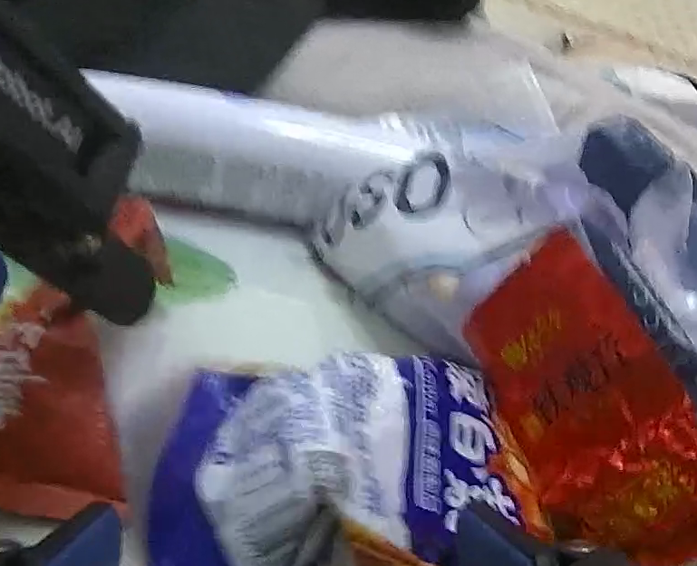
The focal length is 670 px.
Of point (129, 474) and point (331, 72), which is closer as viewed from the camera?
point (129, 474)

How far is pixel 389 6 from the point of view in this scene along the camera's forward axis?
1.703ft

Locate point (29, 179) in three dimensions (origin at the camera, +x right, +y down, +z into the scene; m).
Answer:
(-0.050, -0.018, 0.098)

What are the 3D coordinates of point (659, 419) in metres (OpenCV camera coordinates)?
(0.096, 0.039, 0.187)

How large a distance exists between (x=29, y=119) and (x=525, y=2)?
170.0 cm

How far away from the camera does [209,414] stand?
0.644ft

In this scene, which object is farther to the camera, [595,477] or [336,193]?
[336,193]

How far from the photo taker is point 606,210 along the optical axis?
0.23 meters

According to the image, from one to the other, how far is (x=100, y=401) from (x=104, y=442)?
0.01 meters

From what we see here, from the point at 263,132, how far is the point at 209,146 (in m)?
0.03

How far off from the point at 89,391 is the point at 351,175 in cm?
18.9

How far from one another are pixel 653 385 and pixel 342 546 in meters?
0.11

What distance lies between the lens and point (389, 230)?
11.26 inches

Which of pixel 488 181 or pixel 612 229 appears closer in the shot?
pixel 612 229

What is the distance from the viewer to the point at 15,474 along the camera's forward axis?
0.520 ft

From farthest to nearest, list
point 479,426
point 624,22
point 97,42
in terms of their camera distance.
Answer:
point 624,22, point 97,42, point 479,426

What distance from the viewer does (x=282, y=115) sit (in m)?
0.34

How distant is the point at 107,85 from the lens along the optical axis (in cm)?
32.5

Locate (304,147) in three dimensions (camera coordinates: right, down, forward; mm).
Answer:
(-21, -68, 332)

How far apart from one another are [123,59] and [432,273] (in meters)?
0.28

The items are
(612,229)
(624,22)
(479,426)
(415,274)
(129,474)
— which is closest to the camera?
(129,474)

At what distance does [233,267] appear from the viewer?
30.4 centimetres

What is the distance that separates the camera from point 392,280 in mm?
276
